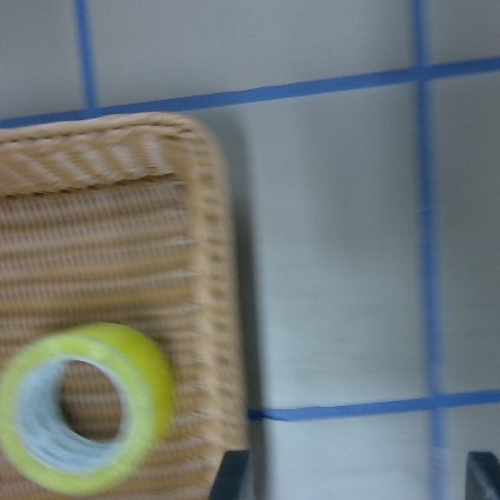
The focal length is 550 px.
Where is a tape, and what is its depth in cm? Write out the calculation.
Position in the image: (72, 464)
Edge pixels: (63, 332), (107, 488)
Size in pixels = √((107 − 63)² + (488 − 332)²) = 162 px
Real size ≈ 11.0 cm
Depth = focal length × real size / size in pixels = 550 × 11.0 / 162 = 37.3 cm
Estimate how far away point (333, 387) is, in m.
0.41
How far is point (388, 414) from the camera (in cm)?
41.4
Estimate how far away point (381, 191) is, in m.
0.40
